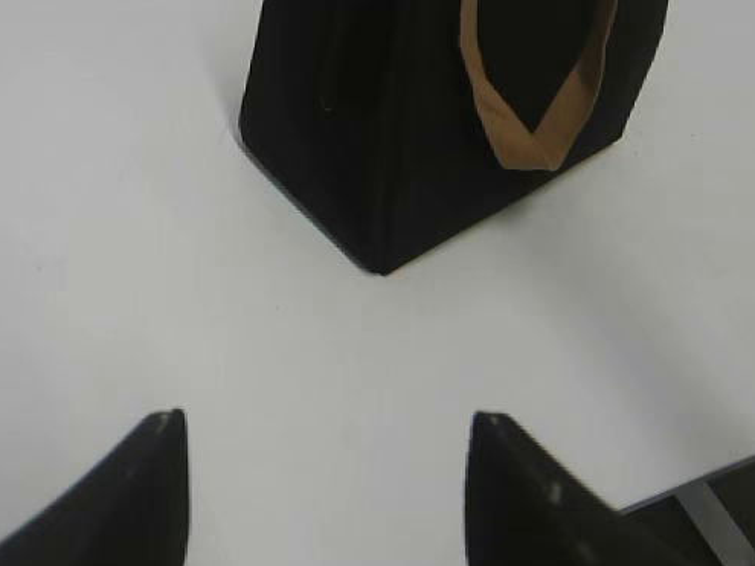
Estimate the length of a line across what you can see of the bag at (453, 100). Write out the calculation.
Real span ~ 26.9 cm
Edges: (243, 100), (636, 100)
Apparent span = 636 - 243 = 393 px
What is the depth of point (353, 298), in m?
0.438
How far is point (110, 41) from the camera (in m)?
0.572
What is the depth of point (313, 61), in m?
0.416
